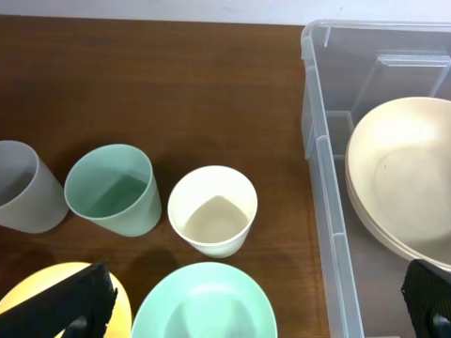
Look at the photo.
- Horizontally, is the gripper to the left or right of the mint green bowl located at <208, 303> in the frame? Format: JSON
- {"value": "right"}
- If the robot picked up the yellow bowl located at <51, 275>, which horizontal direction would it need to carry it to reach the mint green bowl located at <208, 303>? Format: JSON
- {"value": "right"}
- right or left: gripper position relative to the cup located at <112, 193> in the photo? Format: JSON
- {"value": "right"}
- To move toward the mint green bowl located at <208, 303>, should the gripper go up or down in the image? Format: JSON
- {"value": "down"}
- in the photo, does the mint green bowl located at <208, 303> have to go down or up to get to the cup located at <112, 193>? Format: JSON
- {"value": "up"}
